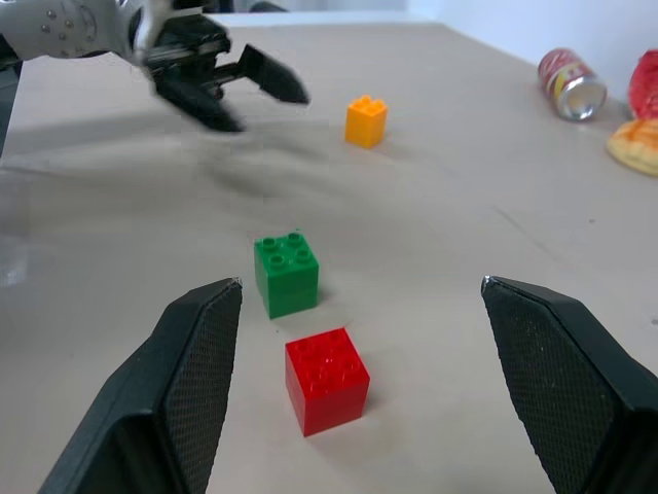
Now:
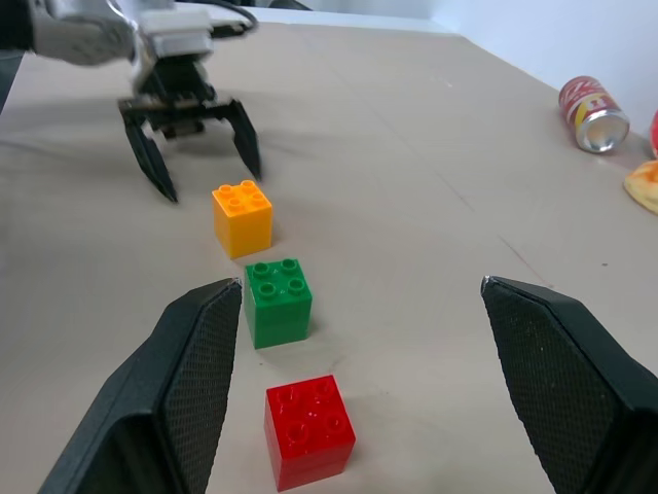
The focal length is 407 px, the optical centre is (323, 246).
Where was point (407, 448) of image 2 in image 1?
[419, 390]
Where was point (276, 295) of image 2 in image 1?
[285, 265]
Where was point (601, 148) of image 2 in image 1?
[582, 115]
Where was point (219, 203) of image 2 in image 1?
moved
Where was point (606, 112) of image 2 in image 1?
[583, 80]
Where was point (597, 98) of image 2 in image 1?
[574, 67]
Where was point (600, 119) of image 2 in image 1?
[578, 87]
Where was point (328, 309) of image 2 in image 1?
[334, 278]
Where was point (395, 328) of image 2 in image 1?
[398, 290]
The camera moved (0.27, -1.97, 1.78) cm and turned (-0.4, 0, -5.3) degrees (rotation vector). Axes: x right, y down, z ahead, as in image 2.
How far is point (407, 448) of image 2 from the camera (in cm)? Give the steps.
Match in image 1: (419, 390)
Lens distortion: small
Corrected for the turn = (419, 390) rotated by (0.4, 0, 5.3) degrees = (405, 395)
Shift in y = 395 - 448 = -53 px
Pixels from centre = 395 - 246 = 149 px
Depth = (focal length · move down - pixels from centre · move ahead) / shift = (407 · (-1.97) - 149 · 1.78) / (-53) = (-801.79 - 265.22) / (-53) = -1067.01 / (-53) = 20.1 cm
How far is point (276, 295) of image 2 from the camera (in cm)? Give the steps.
Match in image 1: (285, 265)
Lens distortion: small
Corrected for the turn = (285, 265) rotated by (0.4, 0, 5.3) degrees = (284, 259)
Shift in y = 259 - 295 = -36 px
Pixels from centre = 259 - 246 = 13 px
Depth = (focal length · move down - pixels from centre · move ahead) / shift = (407 · (-1.97) - 13 · 1.78) / (-36) = (-801.79 - 23.14) / (-36) = -824.93 / (-36) = 22.9 cm
